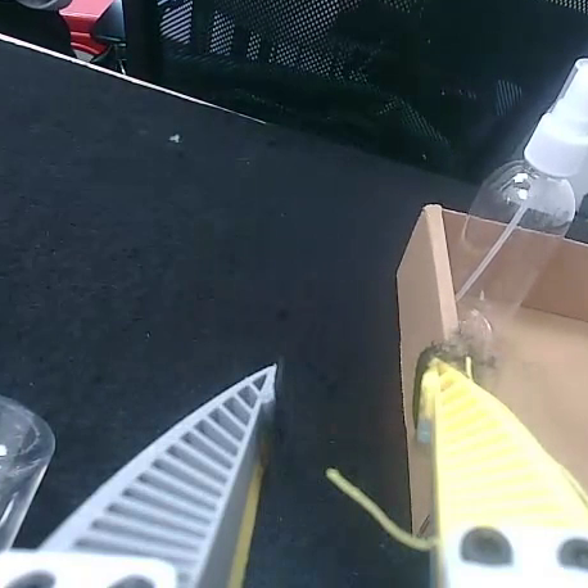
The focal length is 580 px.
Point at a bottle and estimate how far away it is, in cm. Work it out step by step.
Pixel: (528, 195)
Edges: (490, 176), (569, 224)
Size in the image = √((569 - 490)² + (224 - 176)²) = 92 px
Physical size ≈ 4.0 cm
Distance from the camera = focal length × physical size / size in the image = 580 × 4.0 / 92 = 25.2 cm
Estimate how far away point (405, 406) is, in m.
0.271
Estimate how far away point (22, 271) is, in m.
0.272
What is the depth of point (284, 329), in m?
0.288
